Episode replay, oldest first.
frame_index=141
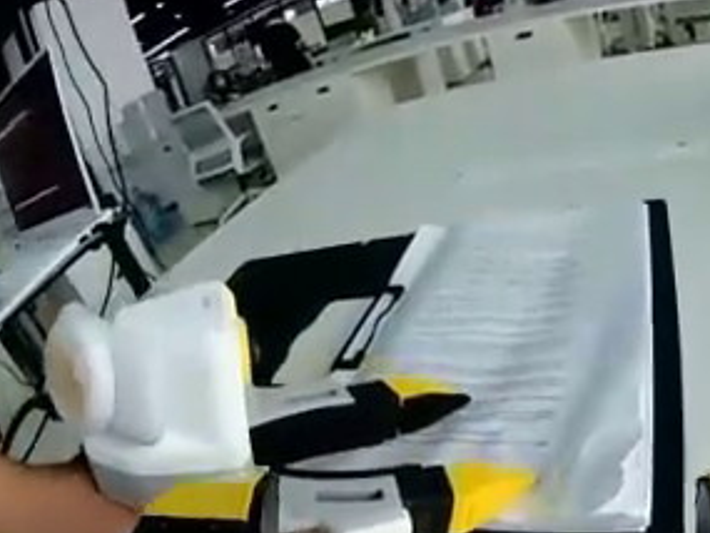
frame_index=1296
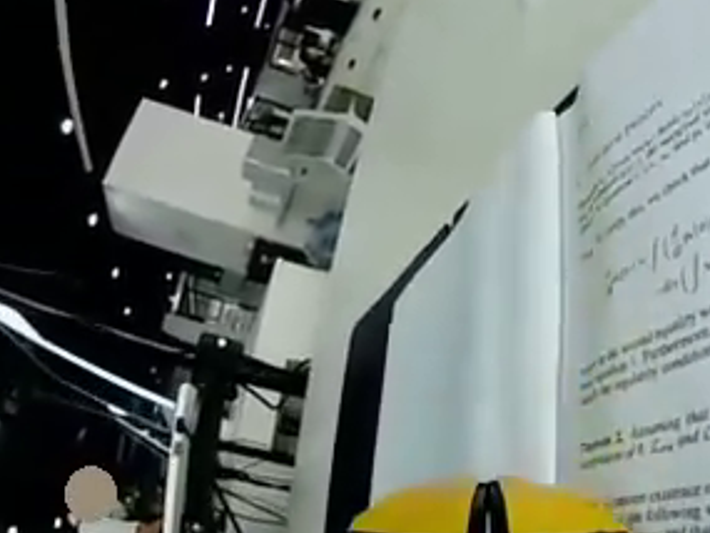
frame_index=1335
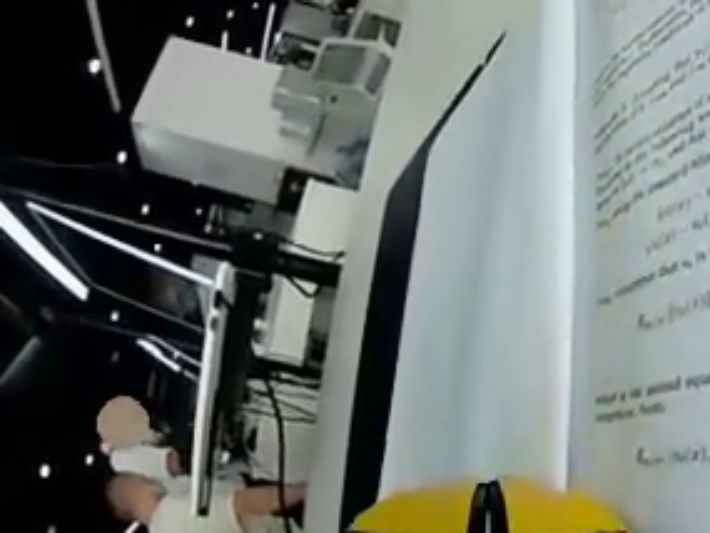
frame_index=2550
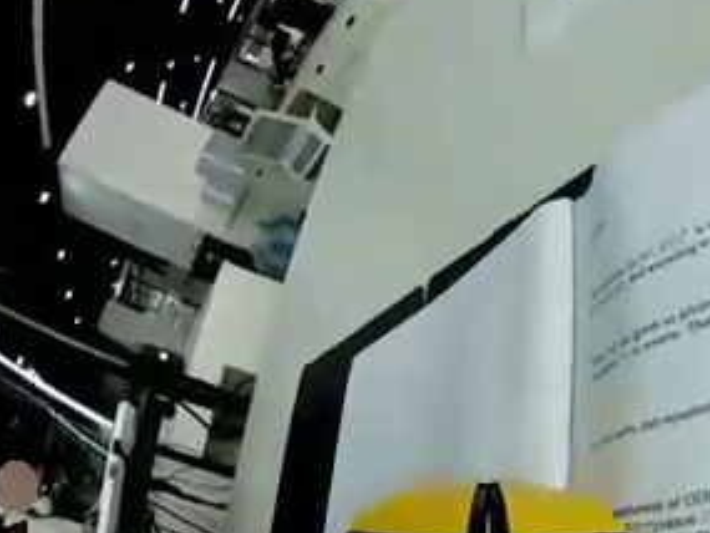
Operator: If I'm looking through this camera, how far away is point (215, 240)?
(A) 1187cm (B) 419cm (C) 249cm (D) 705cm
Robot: B
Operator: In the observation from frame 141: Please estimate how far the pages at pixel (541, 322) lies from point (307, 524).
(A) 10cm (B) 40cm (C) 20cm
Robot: C
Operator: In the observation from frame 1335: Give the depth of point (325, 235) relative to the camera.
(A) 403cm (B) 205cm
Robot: B
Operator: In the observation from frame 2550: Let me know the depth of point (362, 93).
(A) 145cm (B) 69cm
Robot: B
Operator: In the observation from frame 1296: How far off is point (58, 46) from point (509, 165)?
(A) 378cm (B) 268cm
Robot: A
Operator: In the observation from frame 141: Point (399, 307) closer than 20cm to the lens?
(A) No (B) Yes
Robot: A
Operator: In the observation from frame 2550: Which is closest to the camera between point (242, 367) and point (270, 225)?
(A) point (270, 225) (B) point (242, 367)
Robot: B
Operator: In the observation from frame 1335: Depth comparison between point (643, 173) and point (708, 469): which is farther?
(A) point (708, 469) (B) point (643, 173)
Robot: B
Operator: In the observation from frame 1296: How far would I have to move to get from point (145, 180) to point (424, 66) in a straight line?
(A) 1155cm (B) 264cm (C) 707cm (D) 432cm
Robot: D
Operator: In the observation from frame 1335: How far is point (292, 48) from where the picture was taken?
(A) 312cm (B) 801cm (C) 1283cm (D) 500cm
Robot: D
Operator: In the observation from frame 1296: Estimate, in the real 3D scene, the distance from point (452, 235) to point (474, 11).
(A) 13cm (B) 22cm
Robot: B
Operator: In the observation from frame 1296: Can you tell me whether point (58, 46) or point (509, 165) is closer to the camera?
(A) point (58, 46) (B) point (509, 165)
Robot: B
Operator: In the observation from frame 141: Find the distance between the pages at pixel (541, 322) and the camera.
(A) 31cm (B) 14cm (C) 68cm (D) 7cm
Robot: A
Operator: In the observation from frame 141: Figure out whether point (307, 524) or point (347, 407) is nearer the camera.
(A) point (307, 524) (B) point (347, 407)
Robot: A
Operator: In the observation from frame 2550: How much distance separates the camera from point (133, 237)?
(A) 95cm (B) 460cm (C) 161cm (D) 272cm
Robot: B
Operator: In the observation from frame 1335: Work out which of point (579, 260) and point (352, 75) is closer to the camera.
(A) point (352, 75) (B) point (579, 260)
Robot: B
